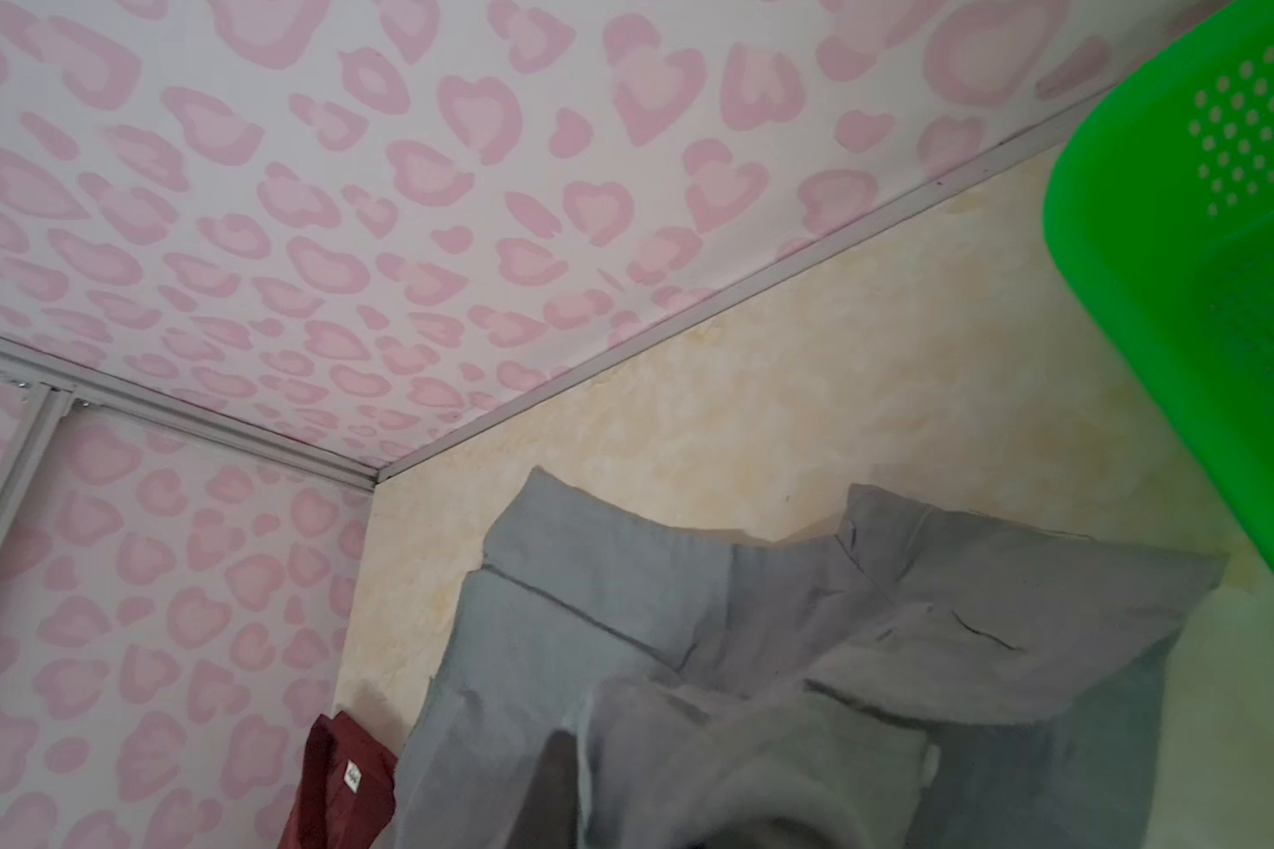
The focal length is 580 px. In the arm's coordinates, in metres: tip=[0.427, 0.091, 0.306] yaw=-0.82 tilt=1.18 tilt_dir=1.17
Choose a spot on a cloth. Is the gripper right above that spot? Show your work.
Cloth: at (673, 642)
Spot straight below the gripper: (1017, 782)
Offset right in the picture: about -0.192 m
Offset up in the picture: about 0.089 m
Picture right, in the arm's axes = (cos(yaw), sin(yaw)) = (cos(-0.82), sin(-0.82)) = (0.682, -0.731)
Picture up, in the arm's axes = (-sin(yaw), cos(yaw)) = (0.731, 0.682)
Move = offset right * picture right + offset up * picture up = -0.192 * (0.682, -0.731) + 0.089 * (0.731, 0.682) = (-0.066, 0.201) m
New position = tip + move = (0.427, 0.091) + (-0.066, 0.201) = (0.361, 0.292) m
Distance to move = sqrt((-0.066)^2 + 0.201^2) = 0.212 m
Lined up (within 0.02 m)? 0.212 >= 0.02, so no
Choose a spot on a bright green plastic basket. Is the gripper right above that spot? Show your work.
Bright green plastic basket: at (1238, 203)
Spot straight below the gripper: (1017, 782)
Offset right in the picture: about 0.164 m
Offset up in the picture: about 0.215 m
Picture right, in the arm's axes = (cos(yaw), sin(yaw)) = (cos(-0.82), sin(-0.82)) = (0.682, -0.731)
Picture up, in the arm's axes = (-sin(yaw), cos(yaw)) = (0.731, 0.682)
Move = offset right * picture right + offset up * picture up = 0.164 * (0.682, -0.731) + 0.215 * (0.731, 0.682) = (0.269, 0.027) m
New position = tip + move = (0.427, 0.091) + (0.269, 0.027) = (0.696, 0.118) m
Distance to move = sqrt(0.269^2 + 0.027^2) = 0.270 m
Lined up (within 0.02 m)? 0.270 >= 0.02, so no
